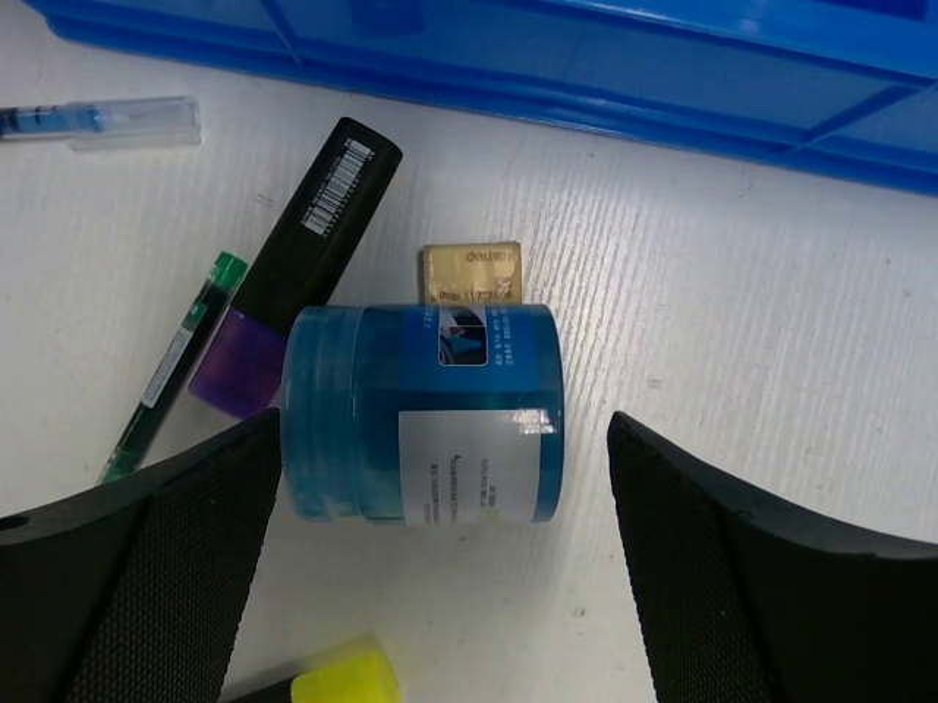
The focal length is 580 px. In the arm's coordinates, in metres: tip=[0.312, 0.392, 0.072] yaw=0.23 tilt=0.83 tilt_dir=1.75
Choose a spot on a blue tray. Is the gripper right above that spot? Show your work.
Blue tray: pixel (818, 87)
Where the gripper would land: (445, 424)
Offset right in the image ~ 0.095 m
Offset up in the image ~ 0.088 m
Image right, in the arm's axes = (cos(yaw), sin(yaw)) = (cos(0.23), sin(0.23)) = (0.974, 0.228)
Image up, in the arm's axes = (-sin(yaw), cos(yaw)) = (-0.228, 0.974)
Move = offset right * image right + offset up * image up = 0.095 * (0.974, 0.228) + 0.088 * (-0.228, 0.974) = (0.072, 0.107) m
New position = tip + move = (0.312, 0.392) + (0.072, 0.107) = (0.384, 0.499) m
Length of the move = sqrt(0.072**2 + 0.107**2) = 0.129 m
Lined up (within 0.02 m)? 0.129 >= 0.02, so no
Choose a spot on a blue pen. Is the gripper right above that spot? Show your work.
Blue pen: pixel (154, 120)
Where the gripper would land: (445, 424)
Offset right in the image ~ -0.098 m
Offset up in the image ~ 0.095 m
Image right, in the arm's axes = (cos(yaw), sin(yaw)) = (cos(0.23), sin(0.23)) = (0.974, 0.228)
Image up, in the arm's axes = (-sin(yaw), cos(yaw)) = (-0.228, 0.974)
Move = offset right * image right + offset up * image up = -0.098 * (0.974, 0.228) + 0.095 * (-0.228, 0.974) = (-0.117, 0.070) m
New position = tip + move = (0.312, 0.392) + (-0.117, 0.070) = (0.195, 0.462) m
Length of the move = sqrt((-0.117)**2 + 0.070**2) = 0.136 m
Lined up (within 0.02 m)? 0.136 >= 0.02, so no
